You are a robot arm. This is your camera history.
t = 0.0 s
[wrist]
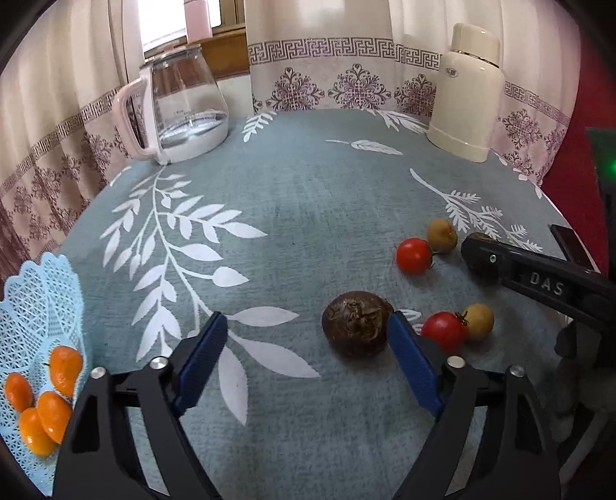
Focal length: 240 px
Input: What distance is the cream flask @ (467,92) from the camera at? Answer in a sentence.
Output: The photo places the cream flask @ (467,92) at a depth of 0.234 m.
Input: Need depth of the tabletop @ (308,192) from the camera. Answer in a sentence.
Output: The tabletop @ (308,192) is at a depth of 0.235 m.
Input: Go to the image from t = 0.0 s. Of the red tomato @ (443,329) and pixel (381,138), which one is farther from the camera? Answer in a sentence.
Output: Depth comparison of pixel (381,138) and the red tomato @ (443,329): the farther is pixel (381,138).
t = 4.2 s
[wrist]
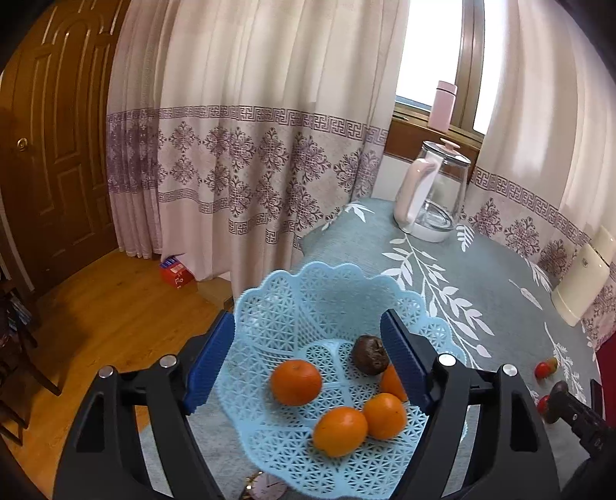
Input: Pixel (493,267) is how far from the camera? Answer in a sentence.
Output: From the viewpoint of this photo, pixel (493,267) is 0.392 m away.
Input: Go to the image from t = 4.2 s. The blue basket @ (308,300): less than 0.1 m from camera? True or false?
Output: False.
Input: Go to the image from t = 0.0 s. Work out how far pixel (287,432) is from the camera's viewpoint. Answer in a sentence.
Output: The distance from the camera to pixel (287,432) is 0.098 m.
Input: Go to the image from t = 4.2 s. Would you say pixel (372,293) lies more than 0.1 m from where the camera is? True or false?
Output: True.
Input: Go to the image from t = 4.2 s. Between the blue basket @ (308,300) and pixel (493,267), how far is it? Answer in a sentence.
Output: Taking depth into account, pixel (493,267) and the blue basket @ (308,300) are 0.434 m apart.
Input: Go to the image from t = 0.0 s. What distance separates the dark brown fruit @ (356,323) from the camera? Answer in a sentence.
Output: Relative to the camera, the dark brown fruit @ (356,323) sits at a depth of 0.120 m.
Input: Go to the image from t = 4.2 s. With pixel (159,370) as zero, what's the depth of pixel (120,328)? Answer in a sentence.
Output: Pixel (120,328) is more remote from the camera than pixel (159,370) by 0.784 m.
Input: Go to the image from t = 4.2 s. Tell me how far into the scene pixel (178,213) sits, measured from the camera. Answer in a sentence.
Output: Looking through the camera, pixel (178,213) is about 1.034 m away.
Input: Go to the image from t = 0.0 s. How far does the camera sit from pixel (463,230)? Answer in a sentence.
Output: Pixel (463,230) appears at a camera distance of 0.192 m.
